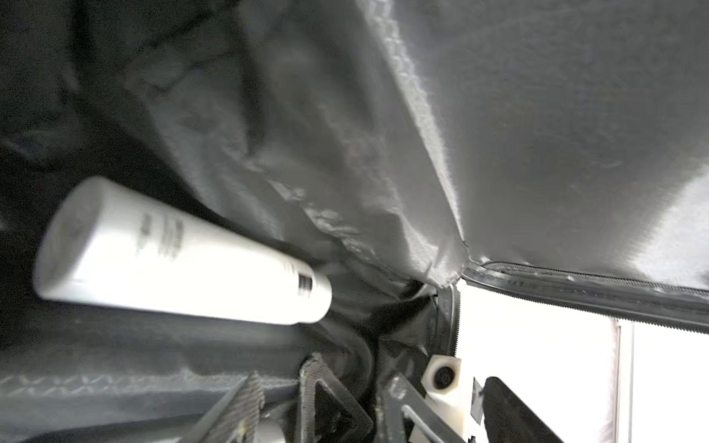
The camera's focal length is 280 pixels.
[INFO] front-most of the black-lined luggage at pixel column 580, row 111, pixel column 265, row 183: the black-lined luggage at pixel column 580, row 111
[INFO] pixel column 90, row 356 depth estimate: 101 mm
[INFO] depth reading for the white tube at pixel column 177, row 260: 112 mm
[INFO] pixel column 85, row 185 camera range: 98 mm
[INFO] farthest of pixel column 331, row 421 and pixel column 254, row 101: pixel column 331, row 421
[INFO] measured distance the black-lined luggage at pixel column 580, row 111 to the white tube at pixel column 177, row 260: 155 mm
